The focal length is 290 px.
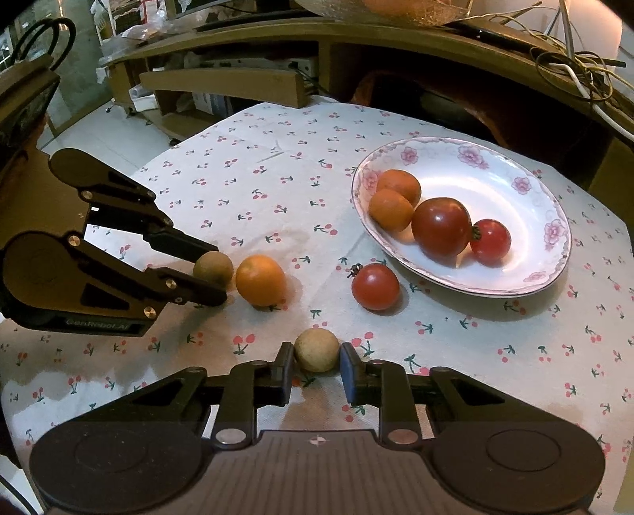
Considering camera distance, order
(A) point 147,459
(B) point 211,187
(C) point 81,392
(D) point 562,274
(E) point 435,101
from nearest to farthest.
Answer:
(A) point 147,459 < (C) point 81,392 < (D) point 562,274 < (B) point 211,187 < (E) point 435,101

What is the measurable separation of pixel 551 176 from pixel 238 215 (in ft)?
1.13

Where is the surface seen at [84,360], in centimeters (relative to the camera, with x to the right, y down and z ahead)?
(-18.5, 6.4, 17.0)

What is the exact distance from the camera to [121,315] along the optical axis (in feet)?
0.37

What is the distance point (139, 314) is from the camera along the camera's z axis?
0.12m

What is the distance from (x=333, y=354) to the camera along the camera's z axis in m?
0.14

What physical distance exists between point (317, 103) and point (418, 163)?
22.6 cm

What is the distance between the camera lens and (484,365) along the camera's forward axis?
0.15 metres

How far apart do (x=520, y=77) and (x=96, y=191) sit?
405 mm

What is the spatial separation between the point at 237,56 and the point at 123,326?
22.23 inches

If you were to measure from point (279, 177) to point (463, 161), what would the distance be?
18.3 cm

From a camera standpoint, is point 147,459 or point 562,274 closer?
point 147,459

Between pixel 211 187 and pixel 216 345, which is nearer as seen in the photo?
pixel 216 345

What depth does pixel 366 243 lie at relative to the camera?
0.22 metres

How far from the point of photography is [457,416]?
5.8 centimetres

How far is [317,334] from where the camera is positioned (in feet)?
0.48

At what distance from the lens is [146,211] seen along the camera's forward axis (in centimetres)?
16.3

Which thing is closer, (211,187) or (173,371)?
(173,371)

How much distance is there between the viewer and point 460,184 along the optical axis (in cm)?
24.1

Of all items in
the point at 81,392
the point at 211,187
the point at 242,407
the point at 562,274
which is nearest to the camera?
the point at 242,407

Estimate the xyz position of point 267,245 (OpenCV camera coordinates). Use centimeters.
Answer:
(-4.0, -2.6, 22.5)

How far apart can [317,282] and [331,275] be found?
0.43 inches

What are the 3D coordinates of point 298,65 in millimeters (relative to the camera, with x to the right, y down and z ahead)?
(-33, -338, 375)
